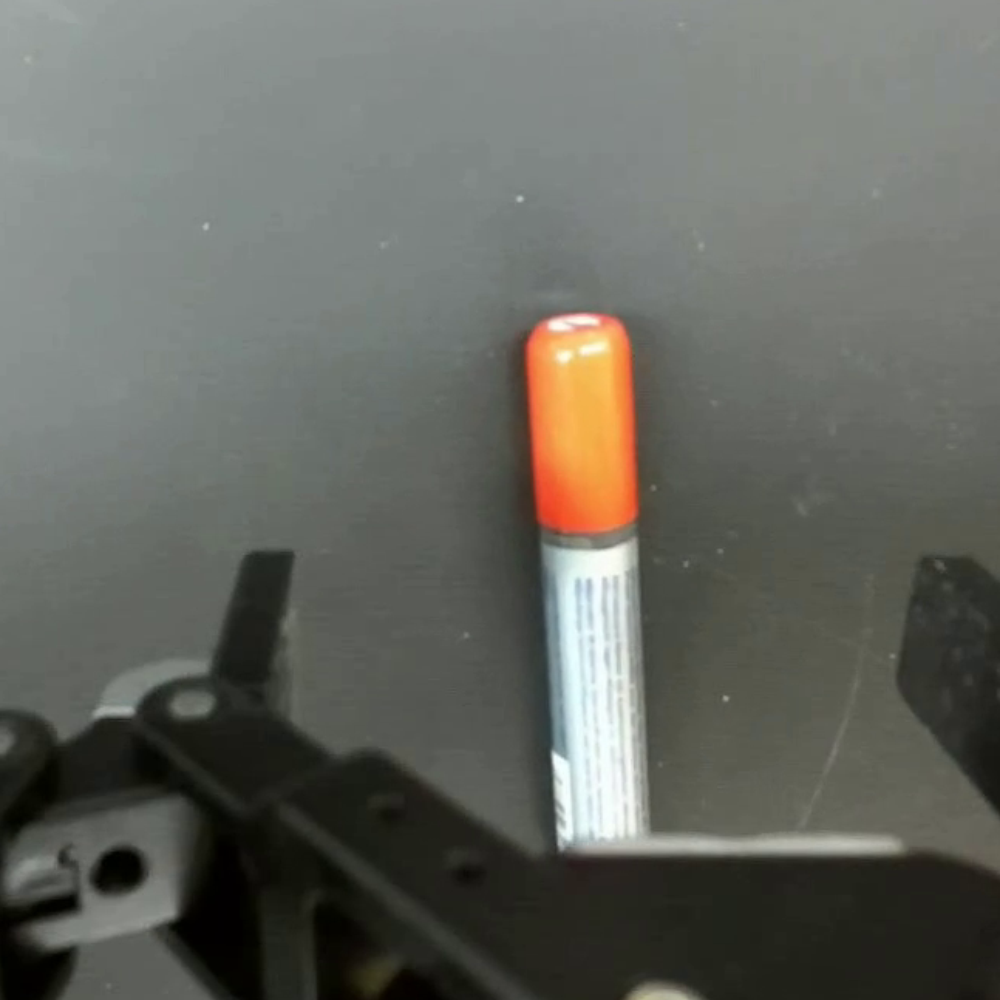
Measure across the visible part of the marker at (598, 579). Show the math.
Real size ≈ 1.7 cm
Edge pixels: (544, 582), (637, 577)
Apparent size = √((637 - 544)² + (582 - 577)²) = 93 px
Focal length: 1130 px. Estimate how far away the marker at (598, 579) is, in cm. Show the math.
Distance = focal length × real size / apparent size = 1130 × 1.7 / 93 = 20.7 cm
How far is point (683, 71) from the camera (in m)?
0.193
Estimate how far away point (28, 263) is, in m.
0.198
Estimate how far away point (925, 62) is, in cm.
19.4
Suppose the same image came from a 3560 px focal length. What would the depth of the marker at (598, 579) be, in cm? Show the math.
Distance = focal length × real size / apparent size = 3560 × 1.7 / 93 = 65.1 cm
